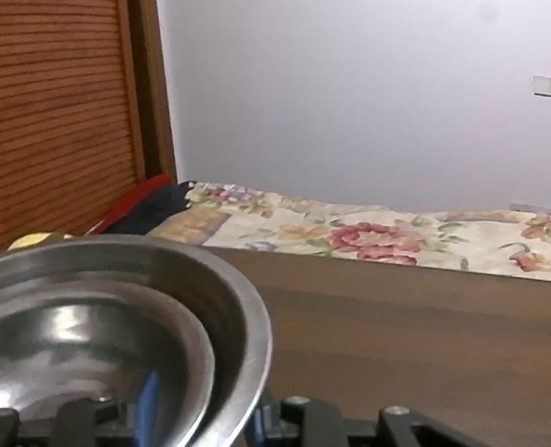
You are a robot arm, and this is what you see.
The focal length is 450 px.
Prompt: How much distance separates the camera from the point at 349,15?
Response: 1.95 m

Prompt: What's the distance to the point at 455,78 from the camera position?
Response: 1.89 m

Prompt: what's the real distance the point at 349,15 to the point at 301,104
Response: 0.50 m

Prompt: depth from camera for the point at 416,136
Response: 2.04 m

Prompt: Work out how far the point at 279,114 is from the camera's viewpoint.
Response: 2.23 m

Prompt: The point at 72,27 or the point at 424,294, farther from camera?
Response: the point at 72,27

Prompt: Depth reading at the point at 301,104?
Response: 2.17 m

